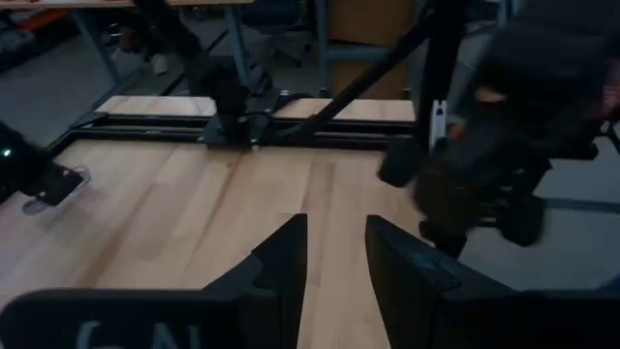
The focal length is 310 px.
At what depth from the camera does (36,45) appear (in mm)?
3730

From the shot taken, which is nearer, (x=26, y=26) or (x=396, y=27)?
(x=396, y=27)

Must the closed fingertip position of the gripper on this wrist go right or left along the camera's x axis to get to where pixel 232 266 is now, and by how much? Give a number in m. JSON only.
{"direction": "left", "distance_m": 0.121}

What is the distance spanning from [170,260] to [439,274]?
453 millimetres

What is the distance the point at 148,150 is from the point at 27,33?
14.988 ft

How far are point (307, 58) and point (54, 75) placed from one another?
2698mm

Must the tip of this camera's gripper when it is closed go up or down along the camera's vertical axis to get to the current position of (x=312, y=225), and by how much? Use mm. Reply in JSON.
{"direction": "down", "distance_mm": 53}

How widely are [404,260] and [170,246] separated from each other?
461 mm

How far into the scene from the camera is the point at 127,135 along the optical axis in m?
0.671

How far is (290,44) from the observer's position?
11.390 ft

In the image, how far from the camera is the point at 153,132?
2.190 feet

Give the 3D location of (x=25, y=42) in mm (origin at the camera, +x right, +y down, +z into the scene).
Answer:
(-3338, -1577, 3624)

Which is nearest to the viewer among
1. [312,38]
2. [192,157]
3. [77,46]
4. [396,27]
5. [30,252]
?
[30,252]

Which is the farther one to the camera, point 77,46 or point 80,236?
point 77,46

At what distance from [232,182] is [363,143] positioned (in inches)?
9.96

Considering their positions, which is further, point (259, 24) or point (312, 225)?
point (259, 24)

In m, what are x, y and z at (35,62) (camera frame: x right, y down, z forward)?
(-3.227, -1.340, 3.620)

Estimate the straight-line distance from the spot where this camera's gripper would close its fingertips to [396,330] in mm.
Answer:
38

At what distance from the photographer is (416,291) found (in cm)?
6.9

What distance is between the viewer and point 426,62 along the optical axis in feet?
1.586

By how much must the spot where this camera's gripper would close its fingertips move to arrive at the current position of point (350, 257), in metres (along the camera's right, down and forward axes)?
(0.042, 0.091, 0.325)

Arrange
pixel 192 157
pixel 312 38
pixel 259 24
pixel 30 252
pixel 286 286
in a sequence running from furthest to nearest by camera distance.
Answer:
1. pixel 312 38
2. pixel 259 24
3. pixel 192 157
4. pixel 30 252
5. pixel 286 286

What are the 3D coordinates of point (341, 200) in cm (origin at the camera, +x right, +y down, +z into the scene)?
(4.8, 3.7, 51.3)

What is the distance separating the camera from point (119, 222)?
502mm

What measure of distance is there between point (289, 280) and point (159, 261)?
17.49 inches

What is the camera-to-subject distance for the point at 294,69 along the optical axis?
3111 mm

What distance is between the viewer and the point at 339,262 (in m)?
0.429
